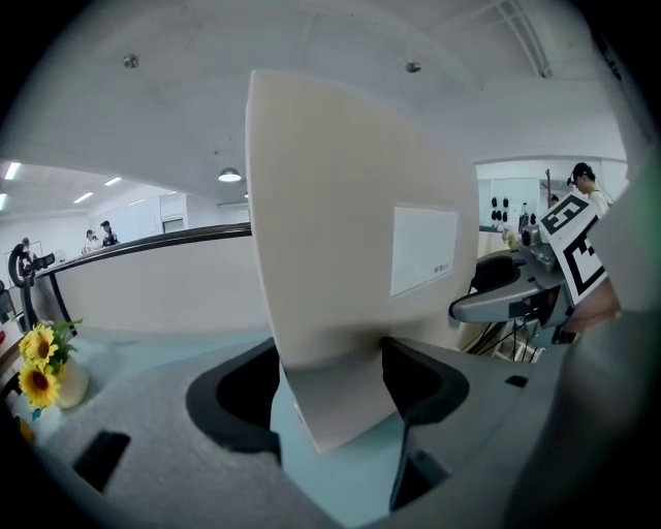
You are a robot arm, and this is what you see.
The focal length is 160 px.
The spot at column 197, row 307 lies at roughly 31 cm from the camera.
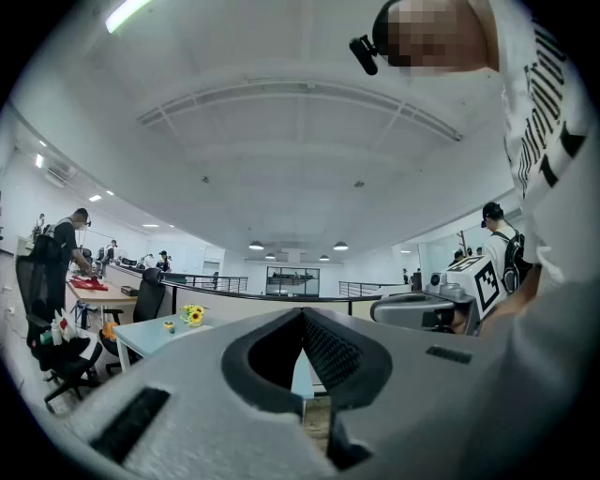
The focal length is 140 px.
The spot at column 327, row 287 lies at roughly 792 cm from the camera.
